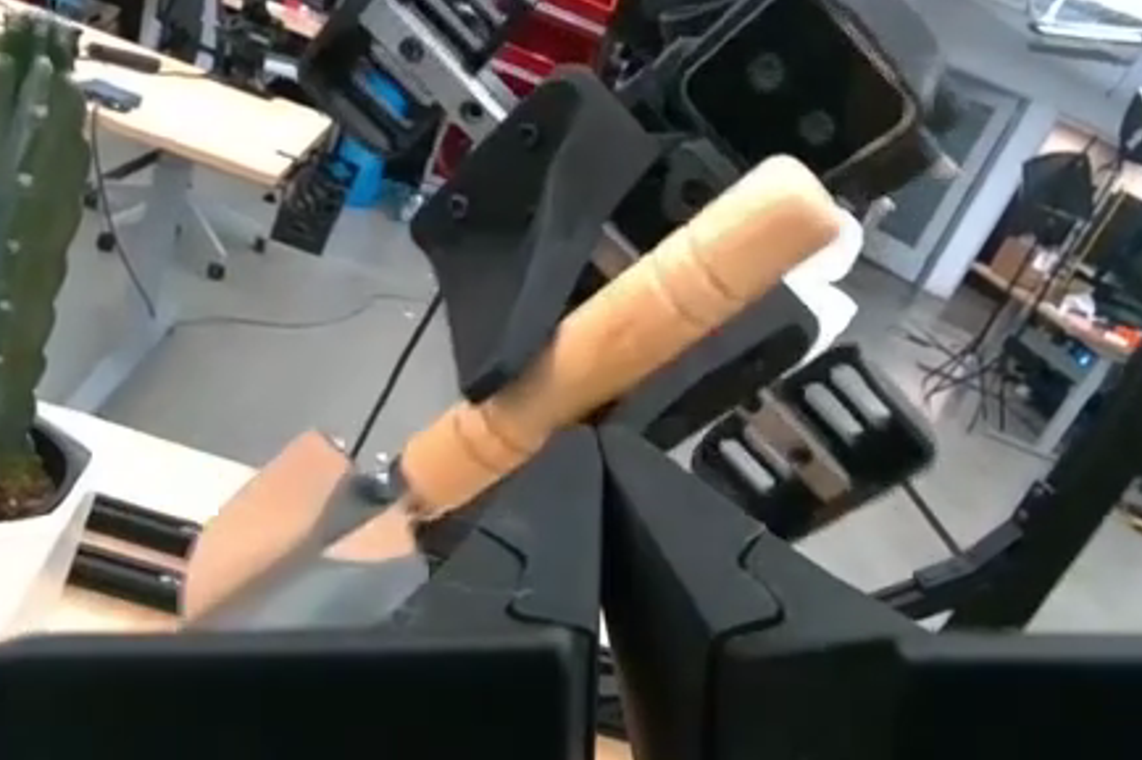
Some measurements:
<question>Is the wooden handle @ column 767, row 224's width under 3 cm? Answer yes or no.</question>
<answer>yes</answer>
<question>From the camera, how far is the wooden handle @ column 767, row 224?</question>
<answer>0.130 m</answer>
